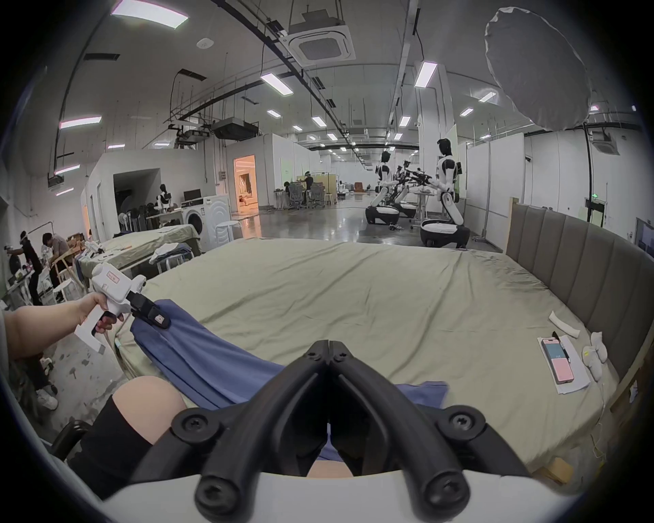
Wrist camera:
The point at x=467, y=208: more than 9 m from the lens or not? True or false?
False
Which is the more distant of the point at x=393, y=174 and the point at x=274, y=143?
The point at x=274, y=143 is farther.
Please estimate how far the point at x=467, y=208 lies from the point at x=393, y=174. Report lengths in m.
Just about 1.84 m.
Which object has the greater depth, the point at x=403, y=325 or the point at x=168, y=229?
The point at x=168, y=229 sits farther back.
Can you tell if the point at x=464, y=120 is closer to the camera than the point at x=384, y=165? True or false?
False
